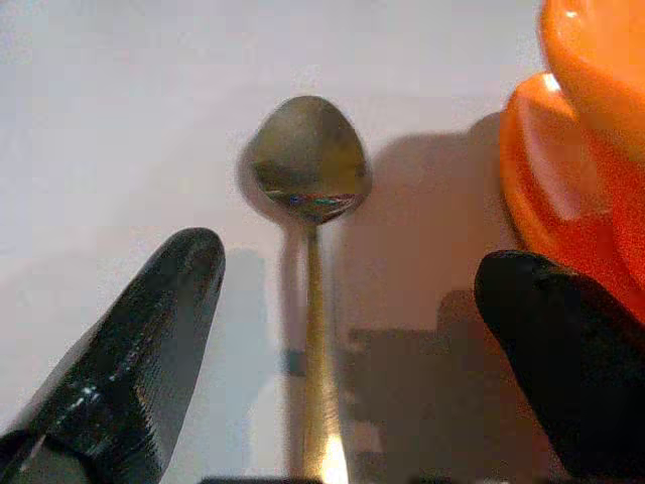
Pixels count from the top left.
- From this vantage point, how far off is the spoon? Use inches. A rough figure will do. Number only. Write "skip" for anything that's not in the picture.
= 5
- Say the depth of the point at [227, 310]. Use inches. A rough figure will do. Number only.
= 4
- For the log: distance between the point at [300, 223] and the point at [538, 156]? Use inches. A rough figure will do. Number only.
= 3
